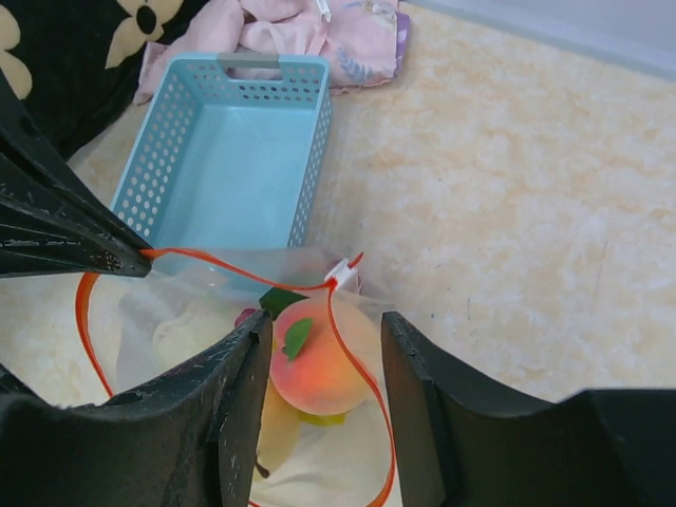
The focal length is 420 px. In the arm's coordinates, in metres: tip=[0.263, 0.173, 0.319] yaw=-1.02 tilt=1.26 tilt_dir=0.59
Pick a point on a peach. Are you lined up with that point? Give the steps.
Peach: at (320, 382)
Going straight down, the gripper lands at: (368, 385)
Gap right in the picture ≈ -0.020 m
Gap up in the picture ≈ -0.014 m
Picture right, in the arm's axes = (cos(yaw), sin(yaw)) = (cos(-1.02), sin(-1.02)) = (0.523, -0.852)
Picture up, in the arm's axes = (-sin(yaw), cos(yaw)) = (0.852, 0.523)
Move = gap right * picture right + gap up * picture up = -0.020 * (0.523, -0.852) + (-0.014) * (0.852, 0.523) = (-0.022, 0.010) m
Target = tip + move = (0.263, 0.173) + (-0.022, 0.010) = (0.241, 0.183) m
Distance to move = sqrt((-0.022)^2 + 0.010^2) = 0.024 m
Lined up (within 0.02 m)? 0.024 >= 0.02, so no
